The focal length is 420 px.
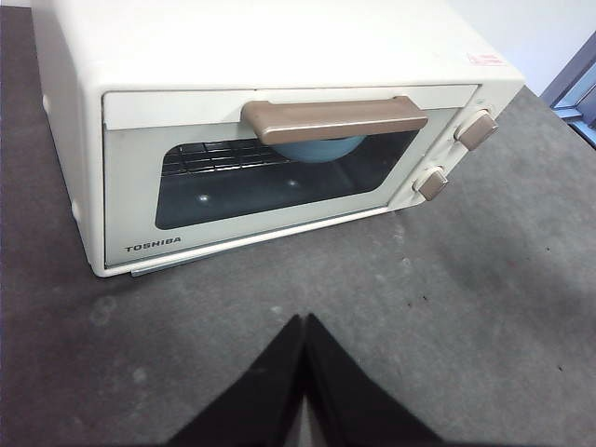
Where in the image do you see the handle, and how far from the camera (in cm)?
(334,117), 26.3 cm

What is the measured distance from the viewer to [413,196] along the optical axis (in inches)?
18.91

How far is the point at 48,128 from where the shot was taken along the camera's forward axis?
0.427 metres

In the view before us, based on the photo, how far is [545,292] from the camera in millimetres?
533

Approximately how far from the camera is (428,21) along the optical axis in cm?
38.0

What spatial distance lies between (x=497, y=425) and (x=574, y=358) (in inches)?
6.15

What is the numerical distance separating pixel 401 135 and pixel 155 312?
256mm

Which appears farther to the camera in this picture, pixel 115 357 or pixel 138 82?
pixel 115 357

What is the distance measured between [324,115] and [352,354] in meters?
0.228

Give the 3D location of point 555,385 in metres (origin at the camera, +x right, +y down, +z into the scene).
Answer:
(0.263, 0.169, 0.446)

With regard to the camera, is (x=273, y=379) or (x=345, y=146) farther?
(x=345, y=146)

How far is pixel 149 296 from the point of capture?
13.97 inches

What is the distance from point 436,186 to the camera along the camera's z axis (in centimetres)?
45.0

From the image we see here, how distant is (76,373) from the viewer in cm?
30.2

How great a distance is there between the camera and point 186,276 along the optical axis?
1.239 feet

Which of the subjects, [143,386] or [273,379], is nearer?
[273,379]

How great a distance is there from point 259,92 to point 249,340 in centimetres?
21.3

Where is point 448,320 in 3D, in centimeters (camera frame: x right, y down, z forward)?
(15.2, 10.3, 45.0)
